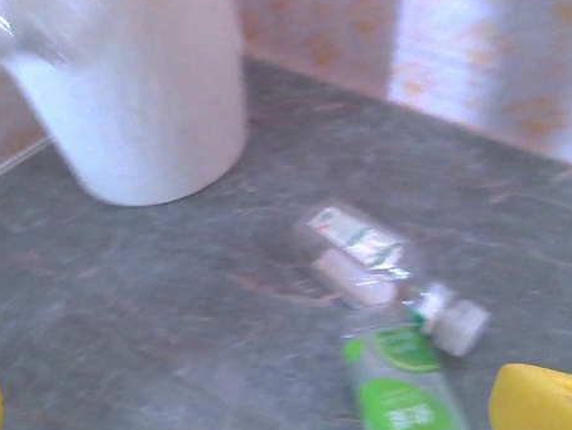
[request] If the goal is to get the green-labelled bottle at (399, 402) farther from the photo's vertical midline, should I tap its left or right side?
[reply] left
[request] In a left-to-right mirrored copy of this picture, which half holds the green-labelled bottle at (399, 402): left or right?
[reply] left
